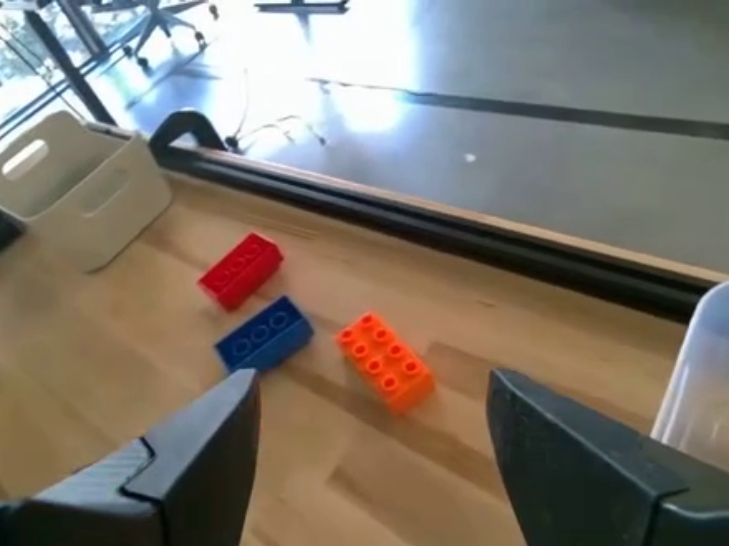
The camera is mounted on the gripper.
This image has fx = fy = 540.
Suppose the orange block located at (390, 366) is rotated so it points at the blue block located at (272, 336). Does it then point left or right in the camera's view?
Left
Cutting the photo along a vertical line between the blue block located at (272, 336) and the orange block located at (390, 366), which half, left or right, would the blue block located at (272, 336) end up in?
Left
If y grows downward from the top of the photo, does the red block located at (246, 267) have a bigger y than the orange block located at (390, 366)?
No
